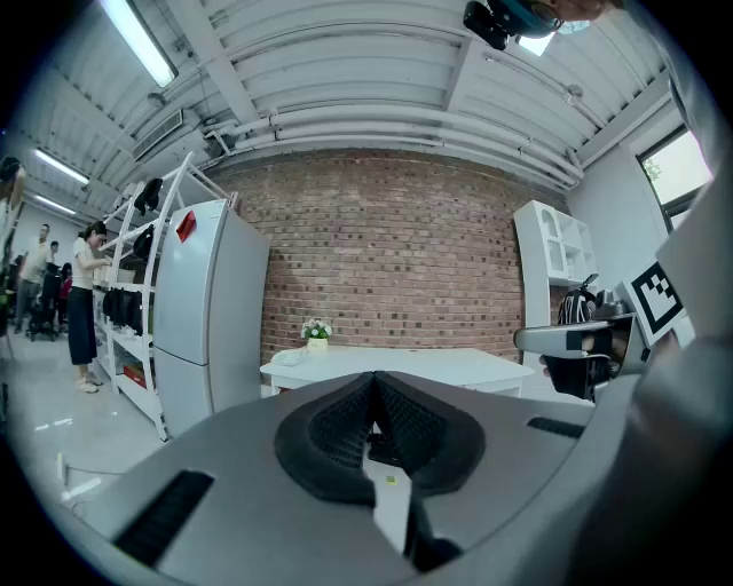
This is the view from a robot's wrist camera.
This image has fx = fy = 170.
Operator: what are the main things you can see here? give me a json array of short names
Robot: ["fridge", "white table", "flowers in a pot", "wall", "shelves", "bags", "people", "window", "ceiling lights", "pipes", "black and white marker", "gripper"]
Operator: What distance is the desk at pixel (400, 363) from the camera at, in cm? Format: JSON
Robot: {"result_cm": 84.7}
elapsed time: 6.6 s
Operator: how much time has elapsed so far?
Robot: 6.6 seconds have elapsed.
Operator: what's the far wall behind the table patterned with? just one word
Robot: bricks
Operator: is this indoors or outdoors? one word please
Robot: indoors
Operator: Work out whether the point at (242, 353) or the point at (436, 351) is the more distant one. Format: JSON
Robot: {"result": "point at (436, 351)"}
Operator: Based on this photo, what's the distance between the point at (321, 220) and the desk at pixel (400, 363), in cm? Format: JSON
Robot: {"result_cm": 116.5}
